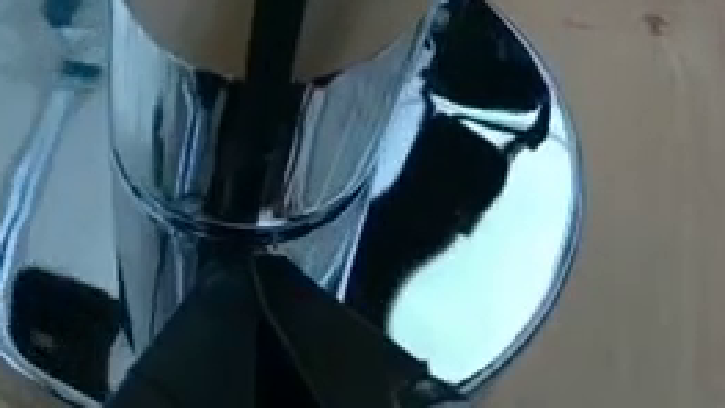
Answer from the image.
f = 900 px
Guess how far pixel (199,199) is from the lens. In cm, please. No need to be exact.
Around 11 cm

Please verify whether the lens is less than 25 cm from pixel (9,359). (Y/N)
Y

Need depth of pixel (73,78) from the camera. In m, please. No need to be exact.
Around 0.14 m

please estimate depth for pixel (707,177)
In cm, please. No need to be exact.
Around 16 cm

